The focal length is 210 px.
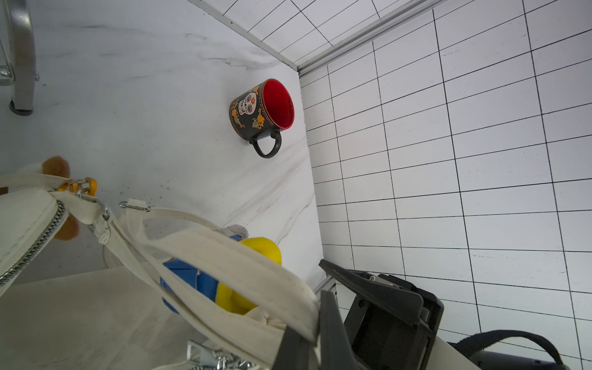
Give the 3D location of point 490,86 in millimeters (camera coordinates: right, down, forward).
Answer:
(440, -224, 498)

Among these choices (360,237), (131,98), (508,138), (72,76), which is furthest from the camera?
(360,237)

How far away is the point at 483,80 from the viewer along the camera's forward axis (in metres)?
0.504

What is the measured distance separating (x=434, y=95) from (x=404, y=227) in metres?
0.353

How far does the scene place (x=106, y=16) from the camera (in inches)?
12.23

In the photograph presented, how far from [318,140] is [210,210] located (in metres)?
0.471

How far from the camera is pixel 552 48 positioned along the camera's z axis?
43.8 centimetres

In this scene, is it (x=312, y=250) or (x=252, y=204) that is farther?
(x=312, y=250)

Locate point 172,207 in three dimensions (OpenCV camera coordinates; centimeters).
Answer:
(-22.9, 3.5, 35.6)

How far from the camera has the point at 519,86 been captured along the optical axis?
1.543ft

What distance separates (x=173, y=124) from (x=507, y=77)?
723mm

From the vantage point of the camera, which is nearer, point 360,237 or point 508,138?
point 508,138

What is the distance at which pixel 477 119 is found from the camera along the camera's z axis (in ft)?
1.689

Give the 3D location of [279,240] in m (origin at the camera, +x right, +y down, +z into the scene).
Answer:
(-0.074, 0.138, 0.565)

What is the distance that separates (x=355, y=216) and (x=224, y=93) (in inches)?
20.21

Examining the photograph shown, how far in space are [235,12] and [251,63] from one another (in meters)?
0.104

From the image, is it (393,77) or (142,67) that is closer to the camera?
(142,67)

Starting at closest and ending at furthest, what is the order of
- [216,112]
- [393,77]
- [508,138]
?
[216,112] → [508,138] → [393,77]

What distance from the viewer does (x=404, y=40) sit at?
23.40 inches

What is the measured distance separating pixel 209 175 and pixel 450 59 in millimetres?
647

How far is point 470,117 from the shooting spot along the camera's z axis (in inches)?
20.57

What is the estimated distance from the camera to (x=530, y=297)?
0.478 meters

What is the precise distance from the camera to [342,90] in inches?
27.77
